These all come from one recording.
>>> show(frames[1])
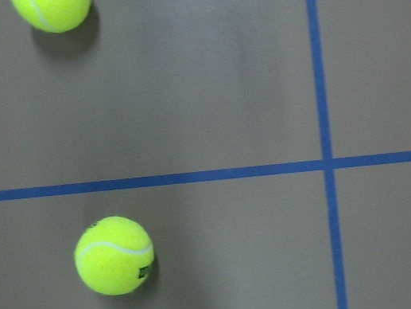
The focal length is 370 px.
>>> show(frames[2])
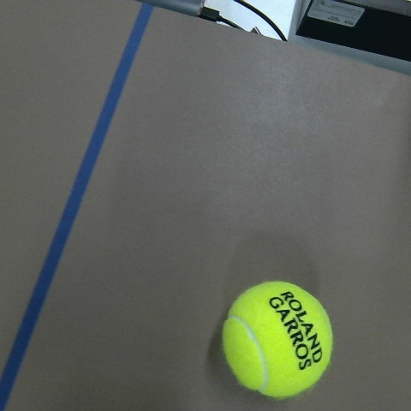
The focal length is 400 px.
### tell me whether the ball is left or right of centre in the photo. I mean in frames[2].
right

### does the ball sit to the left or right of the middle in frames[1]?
left

